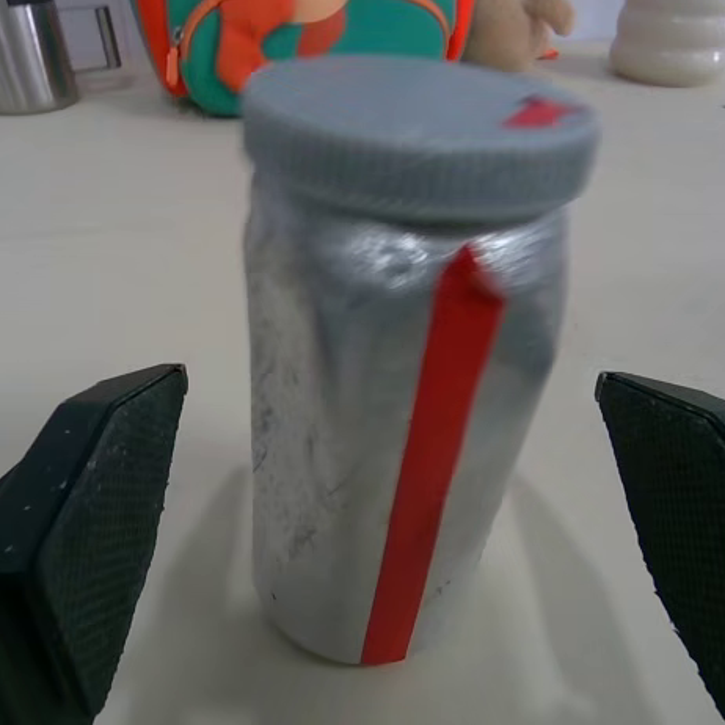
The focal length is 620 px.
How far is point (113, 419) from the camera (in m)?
0.073
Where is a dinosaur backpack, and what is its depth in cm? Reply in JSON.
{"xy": [214, 27], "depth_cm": 41.1}
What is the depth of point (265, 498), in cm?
10.4
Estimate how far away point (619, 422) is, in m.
0.094
